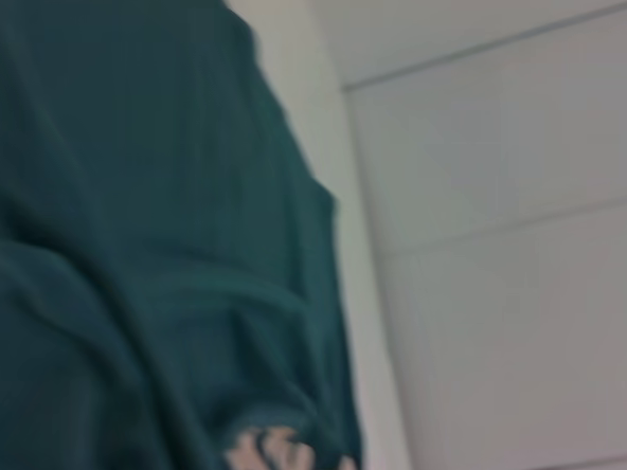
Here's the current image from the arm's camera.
Estimate, in the real 3D scene, the distance from point column 561, row 432 to point column 156, row 371.
32.3in or so.

How far into the scene is point column 288, row 132, counting from the camera?
Approximately 27.5in.

Tell me if point column 156, row 371 is farther away than point column 561, row 432.
Nope.

Let me know the depth of point column 541, row 396.
Roughly 37.6in from the viewpoint.

